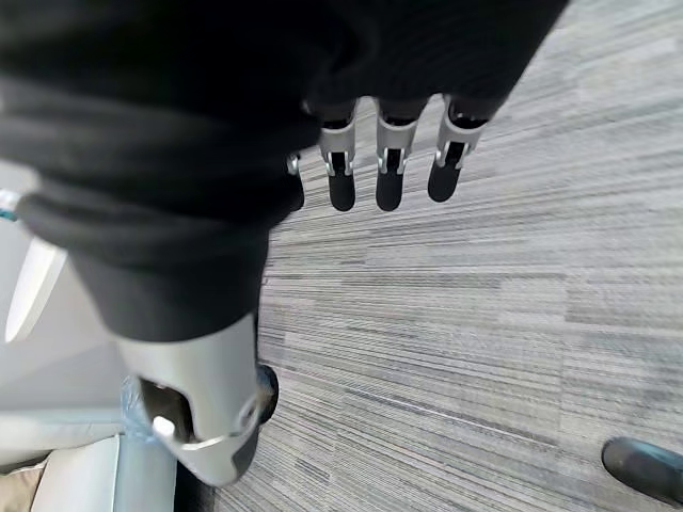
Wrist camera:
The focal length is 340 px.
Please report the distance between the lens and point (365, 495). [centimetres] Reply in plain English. Point (365, 495) lies at roughly 71.1 cm from the camera.
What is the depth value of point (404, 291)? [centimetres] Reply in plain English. The depth of point (404, 291) is 76.6 cm.
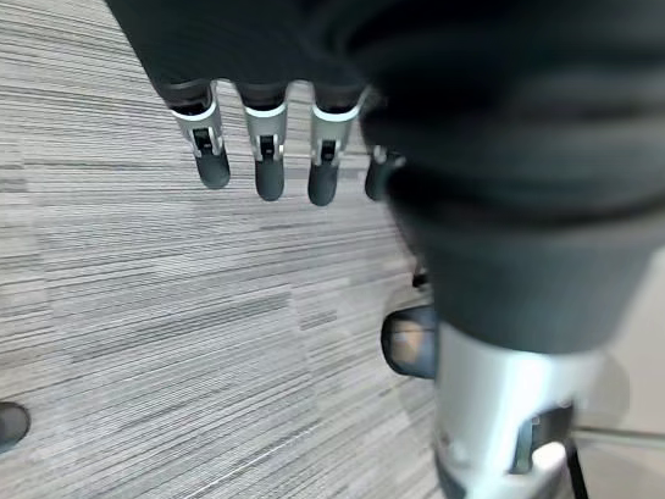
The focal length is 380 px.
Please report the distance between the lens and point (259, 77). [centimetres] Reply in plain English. Point (259, 77) lies at roughly 8.9 cm from the camera.
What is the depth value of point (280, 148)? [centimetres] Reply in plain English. The depth of point (280, 148) is 17.4 cm.
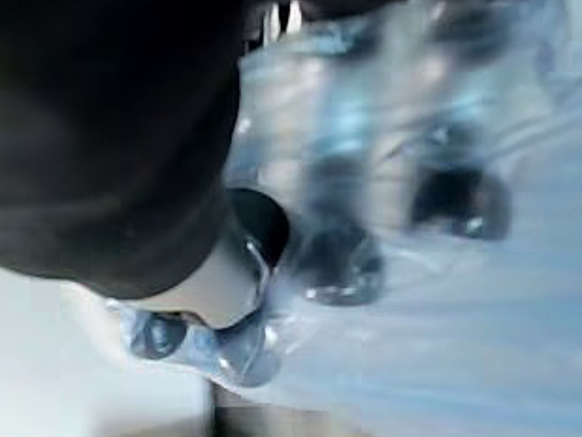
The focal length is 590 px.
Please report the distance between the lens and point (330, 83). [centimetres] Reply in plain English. Point (330, 83) lies at roughly 11.5 cm from the camera.
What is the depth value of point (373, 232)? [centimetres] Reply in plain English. The depth of point (373, 232) is 11.4 cm.
